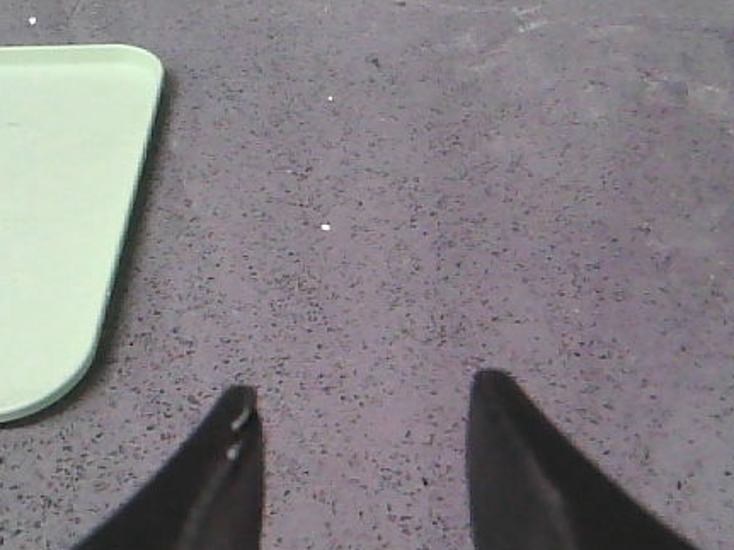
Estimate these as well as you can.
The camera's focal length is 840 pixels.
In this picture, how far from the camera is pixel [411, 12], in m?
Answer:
0.556 m.
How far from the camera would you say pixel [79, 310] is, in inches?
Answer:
14.7 in.
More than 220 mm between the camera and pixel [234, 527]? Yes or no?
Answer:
No.
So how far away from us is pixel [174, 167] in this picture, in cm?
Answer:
44.6 cm.
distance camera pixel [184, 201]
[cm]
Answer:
42.8 cm.
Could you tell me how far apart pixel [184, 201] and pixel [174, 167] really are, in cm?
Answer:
2.8 cm.
